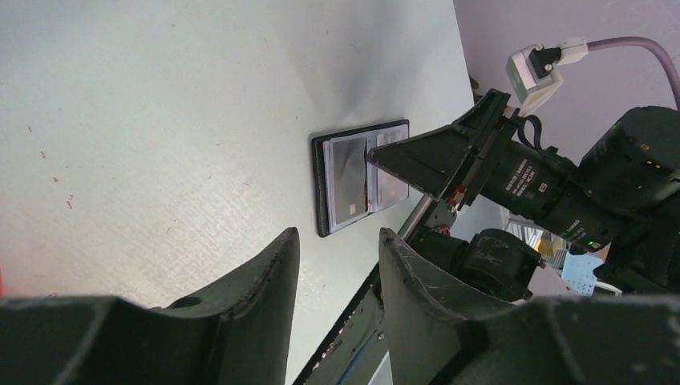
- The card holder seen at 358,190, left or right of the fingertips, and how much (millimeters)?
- Right: 20 mm.
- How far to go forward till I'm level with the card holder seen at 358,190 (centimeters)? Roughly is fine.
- ~17 cm.
